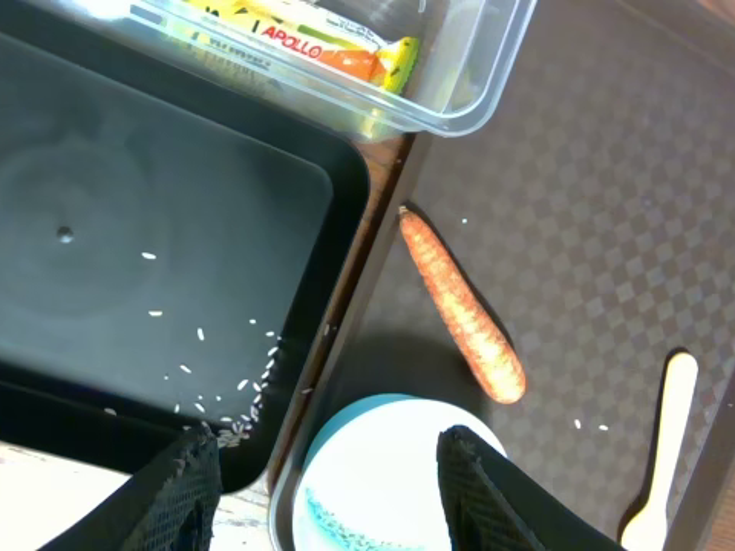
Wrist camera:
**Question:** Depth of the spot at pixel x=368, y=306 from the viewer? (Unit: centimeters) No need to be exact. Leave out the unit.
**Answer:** 29

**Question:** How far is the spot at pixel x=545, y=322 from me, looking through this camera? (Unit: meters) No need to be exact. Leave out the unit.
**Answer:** 0.33

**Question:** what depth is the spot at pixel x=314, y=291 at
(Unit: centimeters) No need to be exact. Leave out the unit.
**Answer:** 28

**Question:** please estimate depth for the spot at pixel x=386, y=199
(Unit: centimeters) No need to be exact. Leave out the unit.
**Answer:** 29

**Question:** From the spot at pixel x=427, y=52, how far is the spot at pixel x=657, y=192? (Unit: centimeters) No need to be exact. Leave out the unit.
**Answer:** 19

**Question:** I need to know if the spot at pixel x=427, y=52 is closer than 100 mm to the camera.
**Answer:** No.

